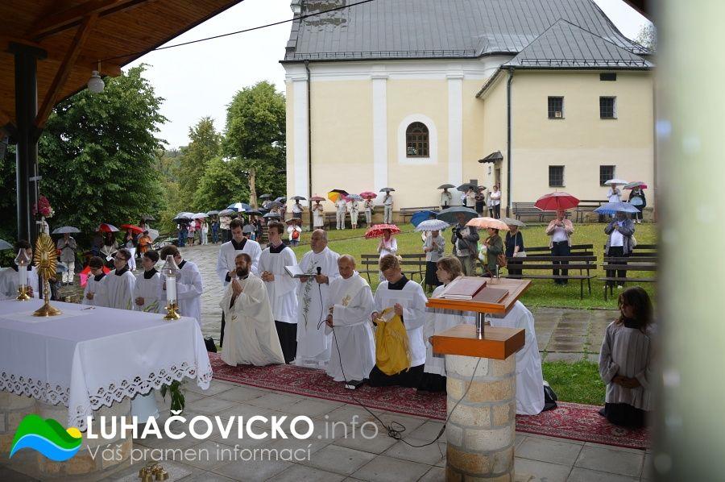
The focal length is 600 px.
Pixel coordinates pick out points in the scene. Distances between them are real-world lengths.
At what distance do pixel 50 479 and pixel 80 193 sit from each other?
2098cm

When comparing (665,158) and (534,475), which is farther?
(534,475)

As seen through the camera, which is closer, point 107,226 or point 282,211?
point 107,226

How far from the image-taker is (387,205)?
28094mm

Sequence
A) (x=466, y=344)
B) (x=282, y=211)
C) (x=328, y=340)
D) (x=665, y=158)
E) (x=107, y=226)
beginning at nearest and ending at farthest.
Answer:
(x=665, y=158) → (x=466, y=344) → (x=328, y=340) → (x=107, y=226) → (x=282, y=211)

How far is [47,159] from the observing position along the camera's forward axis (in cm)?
2352

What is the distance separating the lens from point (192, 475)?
483 cm

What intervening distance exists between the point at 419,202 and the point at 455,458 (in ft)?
84.9

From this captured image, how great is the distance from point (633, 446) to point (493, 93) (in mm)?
24597

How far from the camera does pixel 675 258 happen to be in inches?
32.2

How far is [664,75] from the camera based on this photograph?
2.69 feet

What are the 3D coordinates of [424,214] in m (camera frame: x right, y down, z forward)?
(1.49, -0.63, 14.66)

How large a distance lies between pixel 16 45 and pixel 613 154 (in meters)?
22.9

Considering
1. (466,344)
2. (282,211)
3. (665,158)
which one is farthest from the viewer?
(282,211)

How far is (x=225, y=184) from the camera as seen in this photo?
43.1 m

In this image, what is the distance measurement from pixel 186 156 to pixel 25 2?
4864 cm

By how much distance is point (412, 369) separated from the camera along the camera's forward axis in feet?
23.8

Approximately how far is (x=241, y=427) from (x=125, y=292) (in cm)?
376

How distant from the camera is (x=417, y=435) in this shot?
18.4ft

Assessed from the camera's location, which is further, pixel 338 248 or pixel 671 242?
pixel 338 248

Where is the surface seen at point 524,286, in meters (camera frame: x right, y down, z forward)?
(1.29, 0.36, 4.84)

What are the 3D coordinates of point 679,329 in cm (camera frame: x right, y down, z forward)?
(43, 12, 83)

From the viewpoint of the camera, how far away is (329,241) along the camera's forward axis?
76.6 ft
